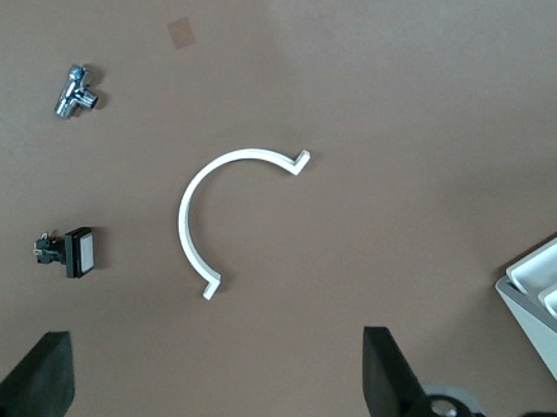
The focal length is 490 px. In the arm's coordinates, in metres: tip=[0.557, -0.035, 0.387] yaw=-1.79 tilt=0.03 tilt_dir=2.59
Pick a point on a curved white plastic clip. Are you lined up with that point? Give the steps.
Curved white plastic clip: at (249, 153)
Spot straight below the gripper: (246, 168)
Offset right in the picture: about 0.004 m
Offset up in the picture: about 0.018 m
Picture right, in the arm's axes = (cos(yaw), sin(yaw)) = (cos(-1.79), sin(-1.79)) = (-0.217, -0.976)
Picture up, in the arm's axes = (-sin(yaw), cos(yaw)) = (0.976, -0.217)
Move = offset right * picture right + offset up * picture up = 0.004 * (-0.217, -0.976) + 0.018 * (0.976, -0.217) = (0.017, -0.008) m
New position = tip + move = (0.557, -0.035) + (0.017, -0.008) = (0.574, -0.043) m
Distance to move = sqrt(0.017^2 + (-0.008)^2) = 0.019 m
Lined up (within 0.02 m)? 0.019 < 0.02, so yes
